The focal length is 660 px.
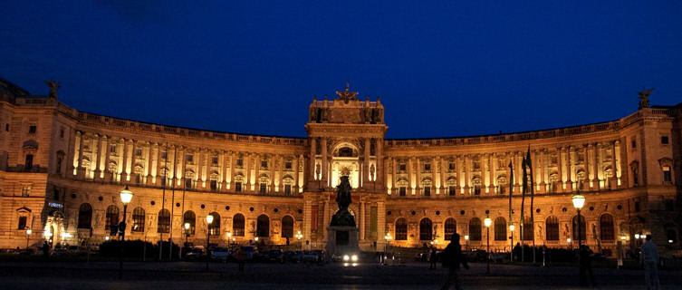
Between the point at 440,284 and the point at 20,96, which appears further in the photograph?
the point at 20,96

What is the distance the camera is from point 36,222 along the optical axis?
71.8 meters

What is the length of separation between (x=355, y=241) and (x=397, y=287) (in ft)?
108

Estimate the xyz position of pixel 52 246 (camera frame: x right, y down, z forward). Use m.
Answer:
(-32.10, 11.36, 73.25)

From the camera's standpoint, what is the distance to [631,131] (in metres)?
79.7

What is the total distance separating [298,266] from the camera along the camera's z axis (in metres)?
47.2

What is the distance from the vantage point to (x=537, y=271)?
41.4 m

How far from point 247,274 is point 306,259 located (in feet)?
62.3

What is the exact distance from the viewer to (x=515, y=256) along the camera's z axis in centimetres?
6575

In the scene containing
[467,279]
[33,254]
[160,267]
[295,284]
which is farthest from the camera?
[33,254]

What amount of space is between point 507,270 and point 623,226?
4214 cm

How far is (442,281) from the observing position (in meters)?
29.9

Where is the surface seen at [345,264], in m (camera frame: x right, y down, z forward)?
(0.36, 9.51, 52.50)

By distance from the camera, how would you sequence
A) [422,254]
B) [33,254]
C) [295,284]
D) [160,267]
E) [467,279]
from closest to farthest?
[295,284] → [467,279] → [160,267] → [33,254] → [422,254]

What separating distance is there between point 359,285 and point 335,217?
1200 inches

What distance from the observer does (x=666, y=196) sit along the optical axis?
243 feet

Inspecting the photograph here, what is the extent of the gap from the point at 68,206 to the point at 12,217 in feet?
27.8

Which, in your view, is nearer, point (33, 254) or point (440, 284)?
point (440, 284)

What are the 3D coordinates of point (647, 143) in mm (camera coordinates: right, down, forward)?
(35457, -157, 76125)

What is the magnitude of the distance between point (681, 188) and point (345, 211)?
41551 mm

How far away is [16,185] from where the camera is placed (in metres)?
72.8

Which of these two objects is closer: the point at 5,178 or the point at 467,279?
the point at 467,279

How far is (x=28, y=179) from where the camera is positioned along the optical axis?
73.2m
